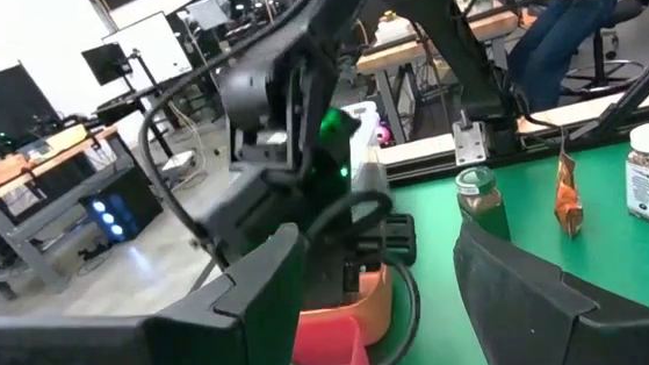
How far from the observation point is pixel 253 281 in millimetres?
71

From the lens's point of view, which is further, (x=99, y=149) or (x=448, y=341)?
(x=99, y=149)

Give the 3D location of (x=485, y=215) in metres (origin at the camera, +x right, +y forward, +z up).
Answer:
(0.191, 0.434, -0.039)

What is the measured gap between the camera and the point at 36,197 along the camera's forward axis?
3.195 meters

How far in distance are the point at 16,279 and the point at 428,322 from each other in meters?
4.070

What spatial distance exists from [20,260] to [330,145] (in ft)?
12.586

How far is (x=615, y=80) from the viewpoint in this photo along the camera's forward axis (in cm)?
239.2

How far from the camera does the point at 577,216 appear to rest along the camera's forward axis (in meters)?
0.428

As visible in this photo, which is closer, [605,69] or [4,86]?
[605,69]

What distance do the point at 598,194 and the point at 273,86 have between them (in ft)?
1.550

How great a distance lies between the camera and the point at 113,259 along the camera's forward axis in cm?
317.2

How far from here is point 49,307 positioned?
283.3cm

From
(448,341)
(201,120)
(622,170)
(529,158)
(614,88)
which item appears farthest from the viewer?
(201,120)

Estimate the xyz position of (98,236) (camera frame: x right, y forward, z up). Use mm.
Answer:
(-2040, 3488, -487)

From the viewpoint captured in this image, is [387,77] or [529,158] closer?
[529,158]

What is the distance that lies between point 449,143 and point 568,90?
232.7 centimetres

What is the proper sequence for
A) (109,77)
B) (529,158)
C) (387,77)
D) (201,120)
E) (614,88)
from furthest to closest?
(201,120)
(109,77)
(614,88)
(387,77)
(529,158)

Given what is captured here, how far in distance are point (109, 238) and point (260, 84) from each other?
375.7cm

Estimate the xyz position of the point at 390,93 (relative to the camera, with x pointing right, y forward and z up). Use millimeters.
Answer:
(371, 2074, 495)

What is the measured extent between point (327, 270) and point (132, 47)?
194.60 inches

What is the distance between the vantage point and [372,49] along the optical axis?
2089 mm

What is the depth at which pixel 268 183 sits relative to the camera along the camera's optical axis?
10.11 inches

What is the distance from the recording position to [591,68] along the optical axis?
264.4cm
